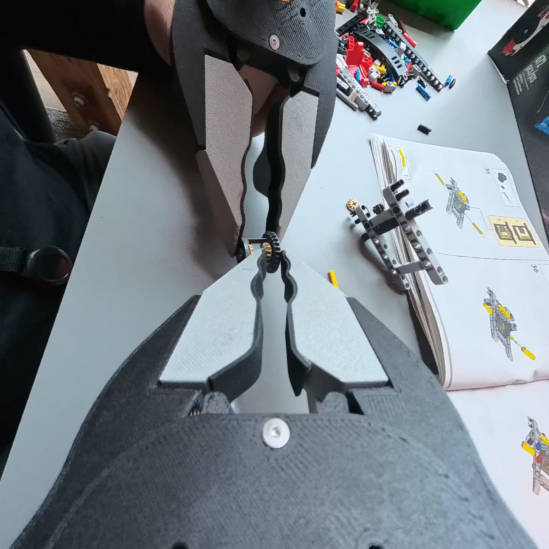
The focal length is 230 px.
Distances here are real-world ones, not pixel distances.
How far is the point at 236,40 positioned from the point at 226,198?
74 mm

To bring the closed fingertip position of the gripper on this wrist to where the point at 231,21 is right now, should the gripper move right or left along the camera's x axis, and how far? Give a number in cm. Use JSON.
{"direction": "left", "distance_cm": 1.9}

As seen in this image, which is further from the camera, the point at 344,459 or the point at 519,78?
the point at 519,78

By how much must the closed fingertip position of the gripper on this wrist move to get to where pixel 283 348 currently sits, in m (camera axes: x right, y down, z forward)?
(0.007, 0.070, 0.020)

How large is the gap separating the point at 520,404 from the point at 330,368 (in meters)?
0.251

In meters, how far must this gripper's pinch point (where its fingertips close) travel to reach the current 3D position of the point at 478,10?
0.670

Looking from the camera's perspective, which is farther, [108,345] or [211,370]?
[108,345]

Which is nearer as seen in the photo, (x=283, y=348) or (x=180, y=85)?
(x=180, y=85)

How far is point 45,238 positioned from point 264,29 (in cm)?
21.0

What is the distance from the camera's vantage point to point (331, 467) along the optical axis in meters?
0.045

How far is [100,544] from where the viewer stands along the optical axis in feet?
0.119

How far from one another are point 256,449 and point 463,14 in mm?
618

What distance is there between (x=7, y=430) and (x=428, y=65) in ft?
2.059

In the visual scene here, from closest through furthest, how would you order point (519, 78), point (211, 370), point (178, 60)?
point (211, 370), point (178, 60), point (519, 78)

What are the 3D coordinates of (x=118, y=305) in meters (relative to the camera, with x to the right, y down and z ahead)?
(-0.106, 0.021, 0.156)

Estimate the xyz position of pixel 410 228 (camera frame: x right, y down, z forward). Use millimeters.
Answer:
(104, -35, 176)

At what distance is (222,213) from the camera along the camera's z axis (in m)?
0.137

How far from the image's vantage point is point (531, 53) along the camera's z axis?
0.337 metres

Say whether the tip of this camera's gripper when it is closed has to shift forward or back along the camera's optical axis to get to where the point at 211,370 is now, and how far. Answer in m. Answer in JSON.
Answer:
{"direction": "back", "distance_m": 0.086}

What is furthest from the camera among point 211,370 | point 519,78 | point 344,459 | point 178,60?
point 519,78

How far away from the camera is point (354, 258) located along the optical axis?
0.690ft

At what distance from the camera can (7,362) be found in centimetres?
15.7

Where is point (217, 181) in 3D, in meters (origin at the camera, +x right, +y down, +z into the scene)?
(-0.032, -0.051, 0.127)

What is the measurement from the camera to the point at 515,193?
28.9cm

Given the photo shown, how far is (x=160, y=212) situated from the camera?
18.2cm

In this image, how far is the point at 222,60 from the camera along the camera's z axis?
113mm

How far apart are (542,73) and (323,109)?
1.402 ft
